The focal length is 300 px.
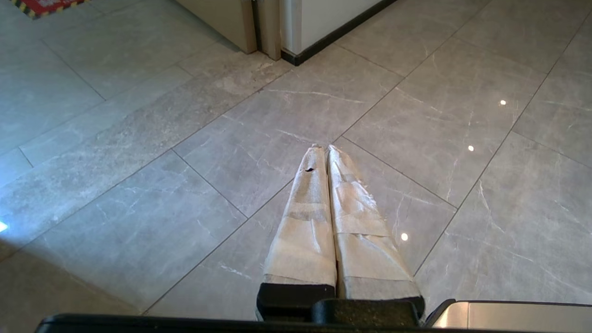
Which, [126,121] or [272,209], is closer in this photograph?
[272,209]

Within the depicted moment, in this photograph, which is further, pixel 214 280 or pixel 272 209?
pixel 272 209

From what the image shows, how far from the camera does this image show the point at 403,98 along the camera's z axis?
1119mm

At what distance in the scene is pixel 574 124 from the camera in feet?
3.403

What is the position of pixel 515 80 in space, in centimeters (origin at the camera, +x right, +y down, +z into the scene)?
(86.4, -33.9, 118.5)

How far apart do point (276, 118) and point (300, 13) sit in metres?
0.403

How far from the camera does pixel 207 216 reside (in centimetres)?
82.6

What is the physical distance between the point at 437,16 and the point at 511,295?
131.9 centimetres

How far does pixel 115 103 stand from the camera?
43.78 inches

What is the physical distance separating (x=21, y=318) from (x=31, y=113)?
75.7 centimetres

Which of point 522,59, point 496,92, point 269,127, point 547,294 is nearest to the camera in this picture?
point 547,294

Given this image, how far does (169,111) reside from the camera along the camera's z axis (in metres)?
1.083

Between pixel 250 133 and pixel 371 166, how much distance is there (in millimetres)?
412

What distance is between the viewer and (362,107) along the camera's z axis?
3.581 feet

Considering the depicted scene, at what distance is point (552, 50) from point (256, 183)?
55.77 inches

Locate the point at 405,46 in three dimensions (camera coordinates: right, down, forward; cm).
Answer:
(47.9, -53.0, 133.1)

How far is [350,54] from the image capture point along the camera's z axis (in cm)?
129.0

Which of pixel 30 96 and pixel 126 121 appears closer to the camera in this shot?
pixel 126 121

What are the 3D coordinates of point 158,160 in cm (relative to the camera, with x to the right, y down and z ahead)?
(-43.3, -1.7, 94.2)

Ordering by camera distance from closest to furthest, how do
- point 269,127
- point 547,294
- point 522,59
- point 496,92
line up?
1. point 547,294
2. point 269,127
3. point 496,92
4. point 522,59

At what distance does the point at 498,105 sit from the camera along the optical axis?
1.096m

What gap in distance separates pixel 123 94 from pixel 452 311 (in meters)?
1.239

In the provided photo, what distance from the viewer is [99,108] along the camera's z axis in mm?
1099
